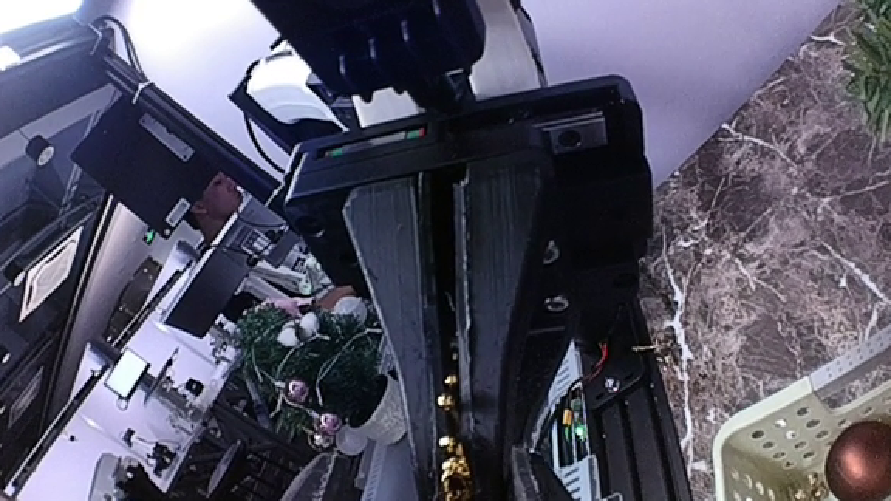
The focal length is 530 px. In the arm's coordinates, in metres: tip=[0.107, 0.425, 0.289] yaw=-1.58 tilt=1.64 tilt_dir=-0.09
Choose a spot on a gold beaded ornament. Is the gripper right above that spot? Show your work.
Gold beaded ornament: pixel (449, 463)
Where the gripper would land: (435, 480)
Gap right in the image: about 0.005 m
Gap up in the image: about 0.001 m
Image right, in the arm's axes = (cos(yaw), sin(yaw)) = (cos(-1.58), sin(-1.58)) = (-0.009, -1.000)
Image up, in the arm's axes = (-sin(yaw), cos(yaw)) = (1.000, -0.009)
Move = gap right * image right + gap up * image up = 0.005 * (-0.009, -1.000) + 0.001 * (1.000, -0.009) = (0.001, -0.005) m
Target = tip + move = (0.107, 0.425) + (0.001, -0.005) = (0.108, 0.420) m
Length of the move = sqrt(0.001^2 + (-0.005)^2) = 0.005 m
Lined up (within 0.02 m)? 0.005 < 0.02, so yes
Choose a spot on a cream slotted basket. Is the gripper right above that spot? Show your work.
Cream slotted basket: pixel (812, 416)
Where the gripper would land: (435, 480)
Gap right in the image: about 0.060 m
Gap up in the image: about 0.099 m
Image right, in the arm's axes = (cos(yaw), sin(yaw)) = (cos(-1.58), sin(-1.58)) = (-0.009, -1.000)
Image up, in the arm's axes = (-sin(yaw), cos(yaw)) = (1.000, -0.009)
Move = gap right * image right + gap up * image up = 0.060 * (-0.009, -1.000) + 0.099 * (1.000, -0.009) = (0.098, -0.061) m
Target = tip + move = (0.107, 0.425) + (0.098, -0.061) = (0.205, 0.364) m
Length of the move = sqrt(0.098^2 + (-0.061)^2) = 0.115 m
Lined up (within 0.02 m)? 0.115 >= 0.02, so no
